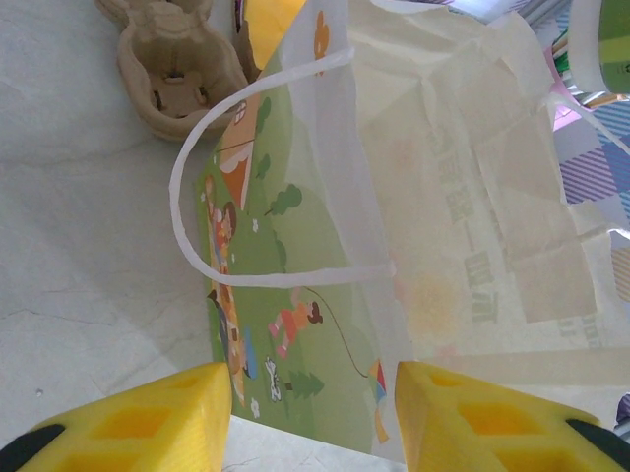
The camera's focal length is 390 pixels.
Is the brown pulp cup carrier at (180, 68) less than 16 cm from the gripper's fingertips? No
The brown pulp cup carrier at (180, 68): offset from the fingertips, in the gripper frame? Left by 12.3 cm / up by 5.7 cm / forward by 33.4 cm
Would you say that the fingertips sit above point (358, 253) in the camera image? No
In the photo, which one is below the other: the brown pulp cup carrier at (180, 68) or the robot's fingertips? The robot's fingertips
